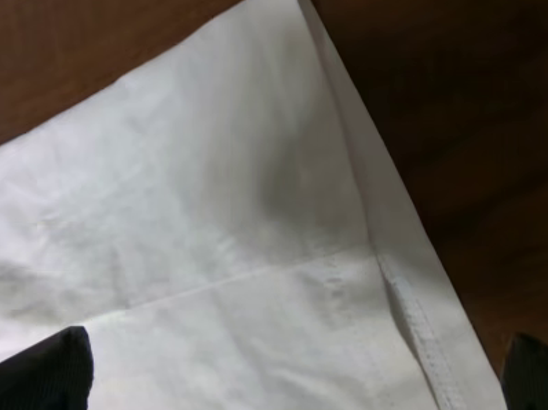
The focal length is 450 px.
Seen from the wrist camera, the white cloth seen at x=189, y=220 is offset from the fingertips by 4.5 centimetres left.
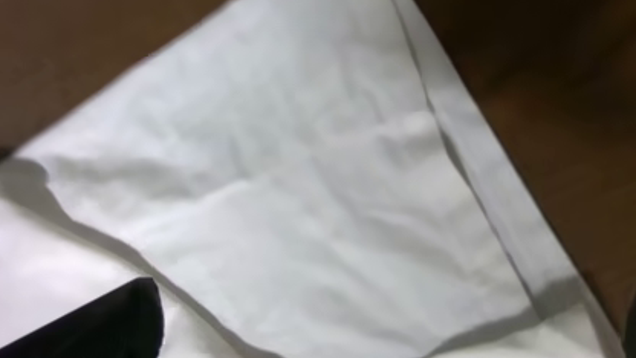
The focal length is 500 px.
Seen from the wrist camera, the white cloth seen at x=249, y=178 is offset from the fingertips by 7.6 centimetres left.
